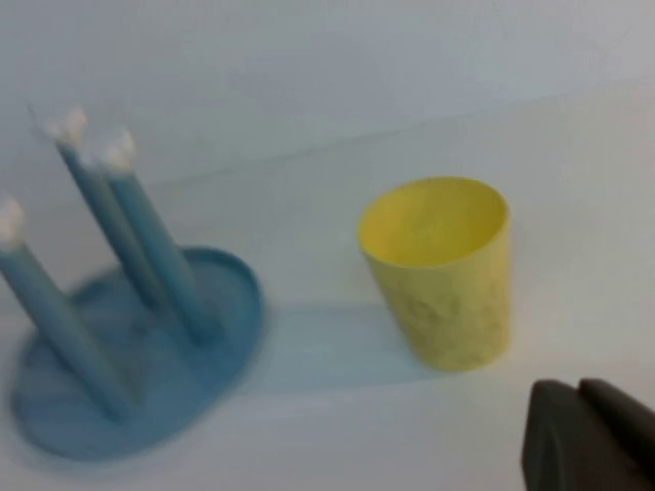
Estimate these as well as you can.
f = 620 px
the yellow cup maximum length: 4.1 in
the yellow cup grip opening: 2.7 in
